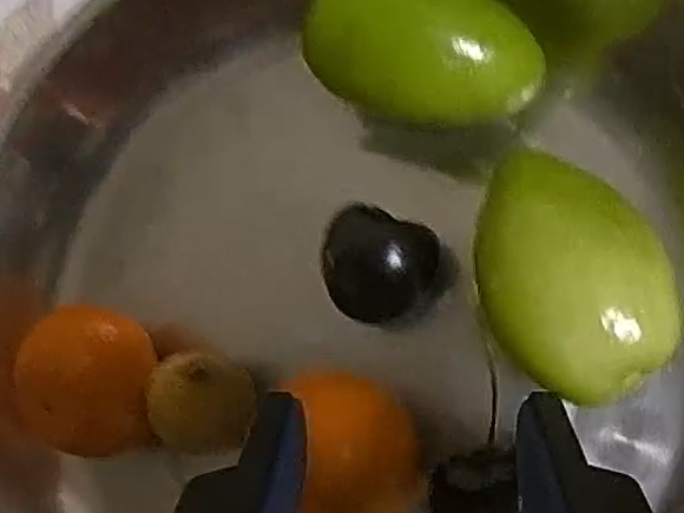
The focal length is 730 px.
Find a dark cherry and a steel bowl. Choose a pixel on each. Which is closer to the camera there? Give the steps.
Dark cherry: at (385, 271), depth ≈ 15.7 cm
Steel bowl: at (169, 165), depth ≈ 20.1 cm
Depths: 15.7 < 20.1
Answer: dark cherry
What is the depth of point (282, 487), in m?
0.097
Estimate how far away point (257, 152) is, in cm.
19.5
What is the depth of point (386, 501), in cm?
14.6
